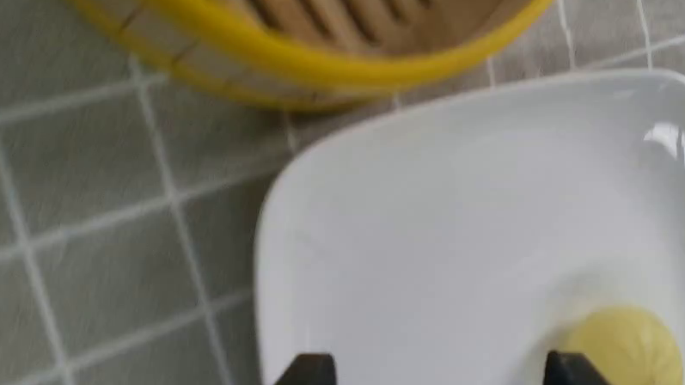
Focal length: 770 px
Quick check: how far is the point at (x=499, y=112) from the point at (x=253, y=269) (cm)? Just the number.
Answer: 12.8
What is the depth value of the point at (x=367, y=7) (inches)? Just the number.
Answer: 11.3
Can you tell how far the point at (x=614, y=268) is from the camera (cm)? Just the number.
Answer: 35.8
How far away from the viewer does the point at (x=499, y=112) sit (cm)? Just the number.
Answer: 32.5
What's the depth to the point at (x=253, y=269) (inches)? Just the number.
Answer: 10.6
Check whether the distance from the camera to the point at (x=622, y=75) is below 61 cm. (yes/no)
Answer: Yes
